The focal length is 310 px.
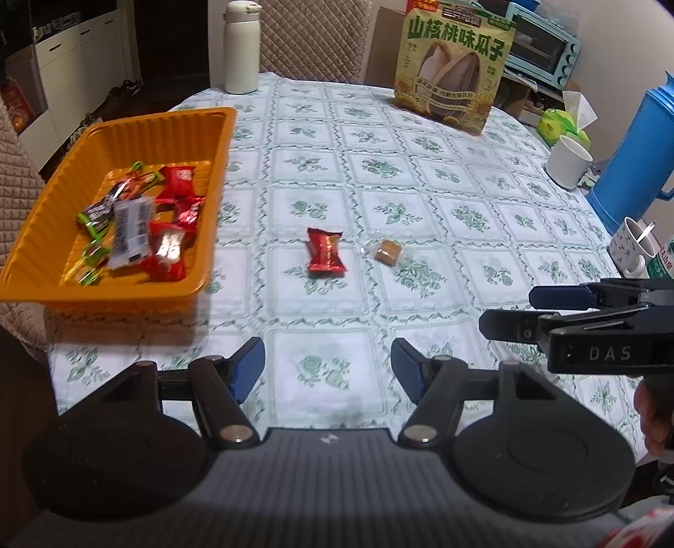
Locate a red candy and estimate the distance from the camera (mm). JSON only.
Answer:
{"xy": [323, 253], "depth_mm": 280}

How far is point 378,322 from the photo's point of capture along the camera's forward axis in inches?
10.24

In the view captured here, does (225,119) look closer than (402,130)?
Yes

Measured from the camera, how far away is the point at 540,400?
0.06m

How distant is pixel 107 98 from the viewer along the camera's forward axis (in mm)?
1879

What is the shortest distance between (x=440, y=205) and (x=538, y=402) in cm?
33.7

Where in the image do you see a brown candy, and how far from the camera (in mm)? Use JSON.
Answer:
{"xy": [386, 251], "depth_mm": 295}

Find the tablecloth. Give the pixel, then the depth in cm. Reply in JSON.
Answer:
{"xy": [421, 177], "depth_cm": 39.9}

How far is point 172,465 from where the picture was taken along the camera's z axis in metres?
0.05

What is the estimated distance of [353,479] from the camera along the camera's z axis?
1.87 inches

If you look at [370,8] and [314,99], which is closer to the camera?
[314,99]

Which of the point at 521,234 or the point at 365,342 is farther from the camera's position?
the point at 521,234

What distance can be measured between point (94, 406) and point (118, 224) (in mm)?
266

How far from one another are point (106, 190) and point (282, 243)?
248 millimetres

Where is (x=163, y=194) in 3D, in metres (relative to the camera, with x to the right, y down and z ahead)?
(-0.179, -0.078, 0.299)

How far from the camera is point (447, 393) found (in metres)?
0.08

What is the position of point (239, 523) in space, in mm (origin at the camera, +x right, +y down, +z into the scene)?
(-14, 41, 36)

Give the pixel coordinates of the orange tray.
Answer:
(219, 139)

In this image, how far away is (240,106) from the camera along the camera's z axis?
1.560 ft

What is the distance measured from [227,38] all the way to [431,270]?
516 mm

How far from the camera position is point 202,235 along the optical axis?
21.2 centimetres
